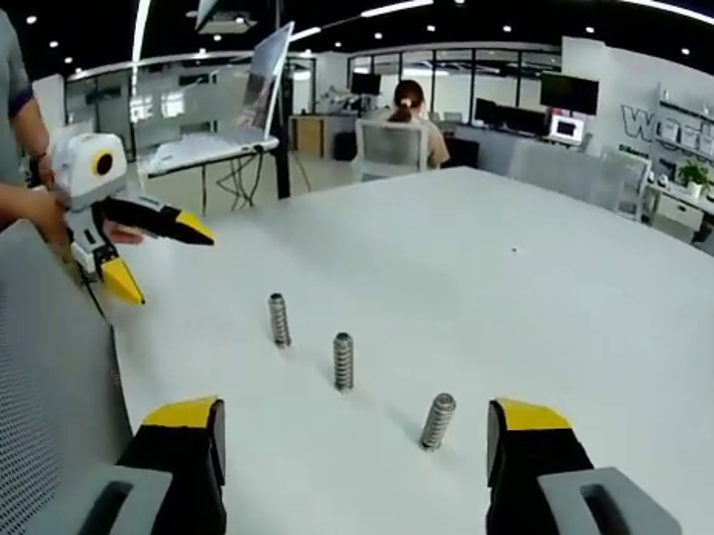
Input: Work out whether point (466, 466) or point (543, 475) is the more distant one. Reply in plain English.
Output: Of point (466, 466) and point (543, 475), the one farther from the camera is point (466, 466).
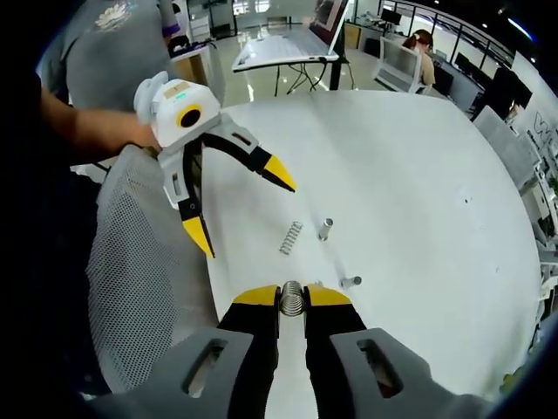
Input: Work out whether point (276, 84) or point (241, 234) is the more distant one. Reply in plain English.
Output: Of point (276, 84) and point (241, 234), the one farther from the camera is point (276, 84).
